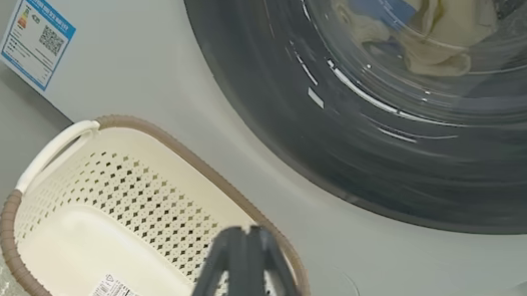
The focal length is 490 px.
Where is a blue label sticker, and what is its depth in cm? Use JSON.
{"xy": [41, 33], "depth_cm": 53.9}
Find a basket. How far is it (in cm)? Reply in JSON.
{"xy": [121, 207], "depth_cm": 57.8}
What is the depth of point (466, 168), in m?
0.44
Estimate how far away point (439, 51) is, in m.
0.49
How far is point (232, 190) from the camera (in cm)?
53.8
